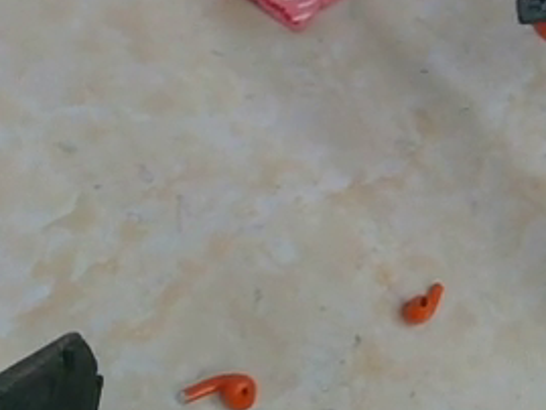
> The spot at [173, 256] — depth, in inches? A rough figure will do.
Approximately 15 inches.
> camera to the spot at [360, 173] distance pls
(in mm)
The depth is 436 millimeters.
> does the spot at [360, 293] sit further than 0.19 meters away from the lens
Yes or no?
yes
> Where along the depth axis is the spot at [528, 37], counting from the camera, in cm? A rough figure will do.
Its depth is about 54 centimeters.
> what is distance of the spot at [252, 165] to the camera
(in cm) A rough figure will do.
It's about 41 centimeters away.
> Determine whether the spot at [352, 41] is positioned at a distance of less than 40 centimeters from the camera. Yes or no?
no
